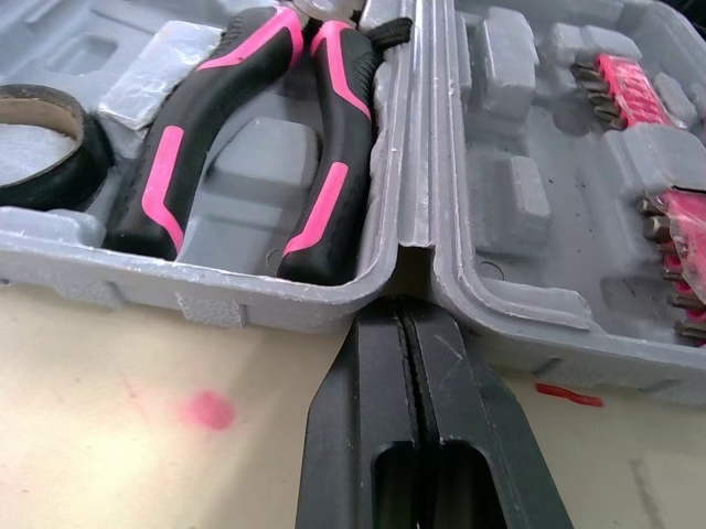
pliers (x, y)	x=344, y=141
